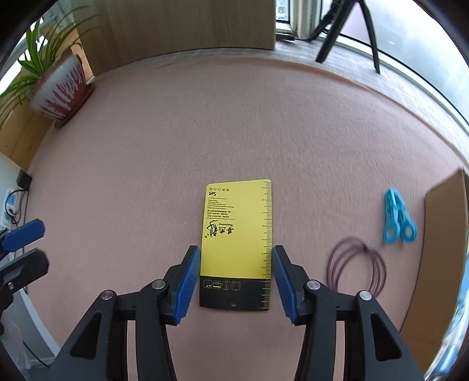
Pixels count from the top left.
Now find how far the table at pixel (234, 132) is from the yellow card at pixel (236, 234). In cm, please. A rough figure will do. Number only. 10
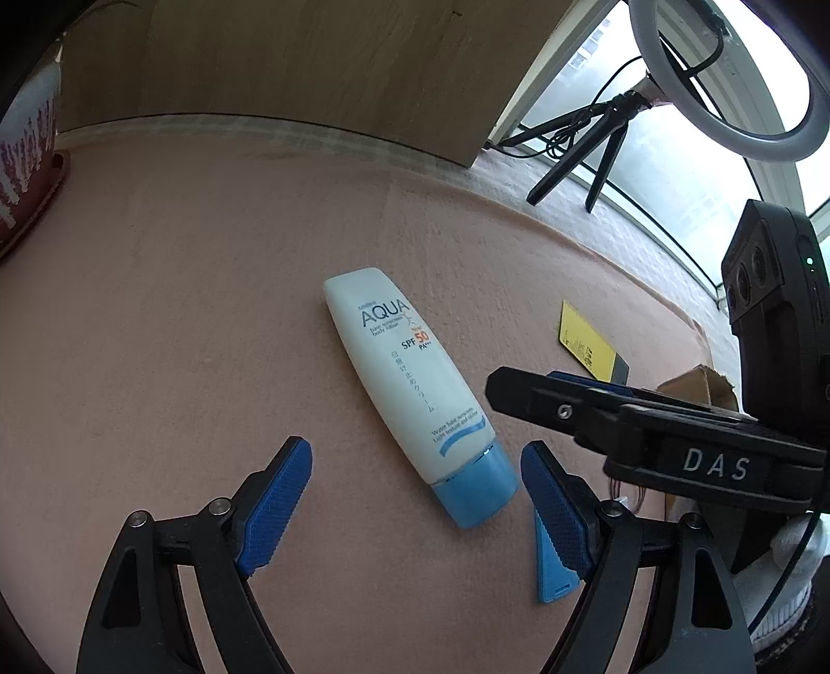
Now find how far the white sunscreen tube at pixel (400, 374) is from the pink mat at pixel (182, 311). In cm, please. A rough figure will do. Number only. 12
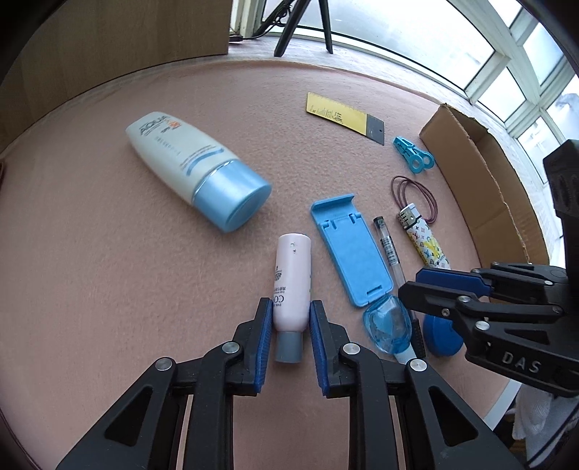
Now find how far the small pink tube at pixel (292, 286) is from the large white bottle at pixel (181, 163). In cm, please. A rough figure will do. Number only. 10
